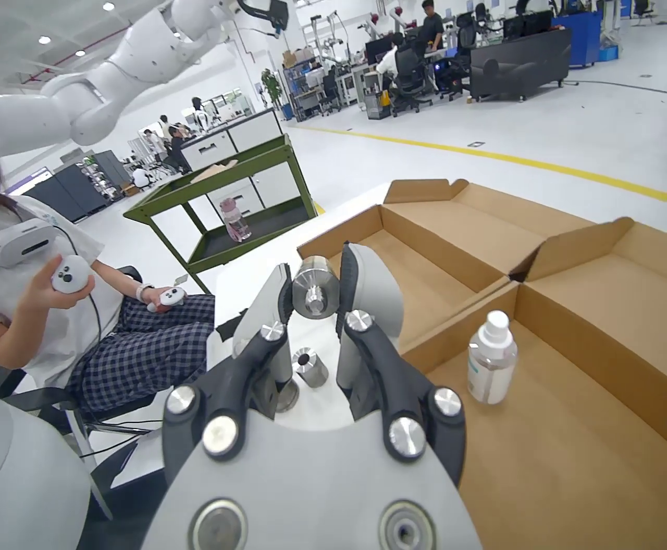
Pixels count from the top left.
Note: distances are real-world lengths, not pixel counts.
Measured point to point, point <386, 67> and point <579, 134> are ten feet apart.
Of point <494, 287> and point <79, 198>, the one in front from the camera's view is point <494, 287>.
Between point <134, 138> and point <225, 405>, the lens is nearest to point <225, 405>.
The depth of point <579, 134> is six feet.
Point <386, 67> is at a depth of twelve feet.
